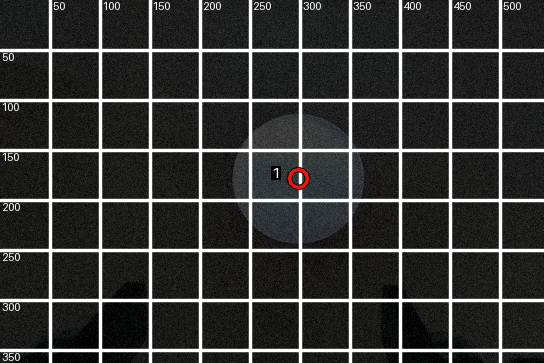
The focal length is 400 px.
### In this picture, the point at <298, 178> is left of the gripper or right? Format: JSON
{"estimate": "right"}

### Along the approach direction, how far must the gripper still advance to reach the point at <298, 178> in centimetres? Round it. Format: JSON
{"estimate_cm": 41}

